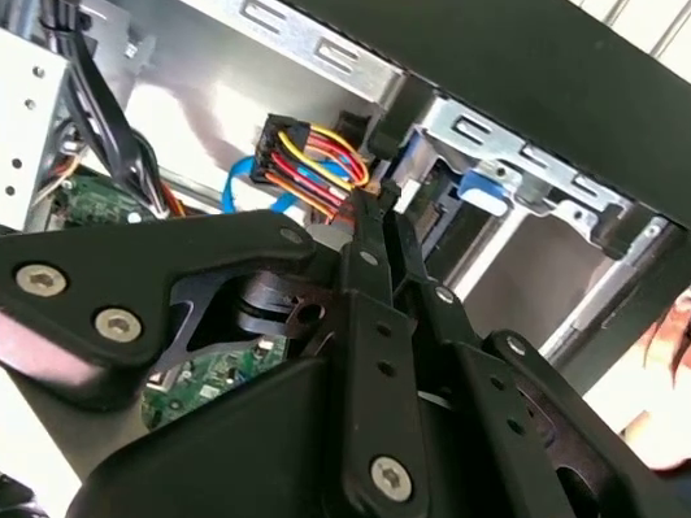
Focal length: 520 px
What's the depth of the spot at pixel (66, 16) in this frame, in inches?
The depth is 6.3 in.
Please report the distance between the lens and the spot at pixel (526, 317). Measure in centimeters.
Around 25.2 cm.
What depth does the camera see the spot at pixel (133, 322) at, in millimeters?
Roughly 73 mm from the viewpoint.
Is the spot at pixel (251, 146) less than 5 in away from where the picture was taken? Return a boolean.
false
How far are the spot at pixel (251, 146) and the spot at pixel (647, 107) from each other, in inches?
Somewhere around 9.1 in.
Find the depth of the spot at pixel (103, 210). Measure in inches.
Around 12.6 in.
